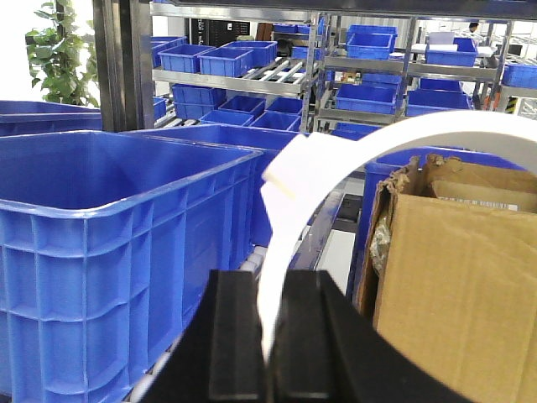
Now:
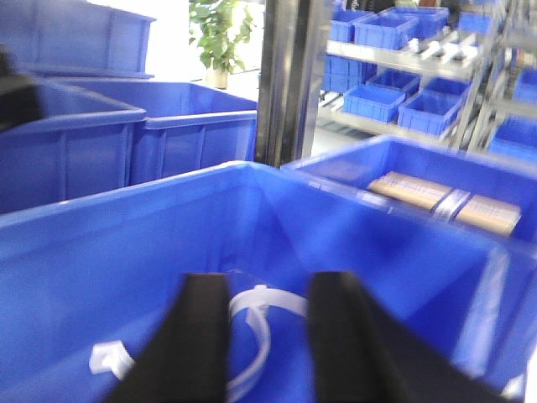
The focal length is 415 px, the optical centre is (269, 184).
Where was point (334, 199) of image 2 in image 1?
[159, 145]
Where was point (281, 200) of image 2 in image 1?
[121, 155]
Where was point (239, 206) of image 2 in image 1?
[88, 165]
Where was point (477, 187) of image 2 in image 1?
hidden
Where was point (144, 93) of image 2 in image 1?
out of view
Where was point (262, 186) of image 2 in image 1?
[104, 148]
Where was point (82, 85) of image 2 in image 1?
out of view
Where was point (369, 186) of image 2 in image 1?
hidden
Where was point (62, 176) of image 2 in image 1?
out of view
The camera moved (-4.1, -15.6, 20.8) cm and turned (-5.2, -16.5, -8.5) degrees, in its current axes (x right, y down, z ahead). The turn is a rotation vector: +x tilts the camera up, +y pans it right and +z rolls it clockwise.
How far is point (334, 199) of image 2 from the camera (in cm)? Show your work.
In image 1: (159, 145)
Lens distortion: small
With the camera's turn undone = (159, 145) rotated by (5.2, 16.5, 8.5) degrees = (290, 101)
Parallax in y = 101 - 199 = -98 px
Pixels from centre = 101 - 184 = -83 px
Depth = (focal length * move down - pixels from centre * move ahead) / parallax = (415 * (-15.6) - (-83) * 20.8) / (-98) = (-6474 - (-1726.4)) / (-98) = -4747.6 / (-98) = 48.4 cm
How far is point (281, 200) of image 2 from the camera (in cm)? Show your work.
In image 1: (121, 155)
Lens distortion: small
With the camera's turn undone = (121, 155) rotated by (5.2, 16.5, 8.5) degrees = (253, 107)
Parallax in y = 107 - 200 = -93 px
Pixels from centre = 107 - 184 = -77 px
Depth = (focal length * move down - pixels from centre * move ahead) / parallax = (415 * (-15.6) - (-77) * 20.8) / (-93) = (-6474 - (-1601.6)) / (-93) = -4872.4 / (-93) = 52.4 cm
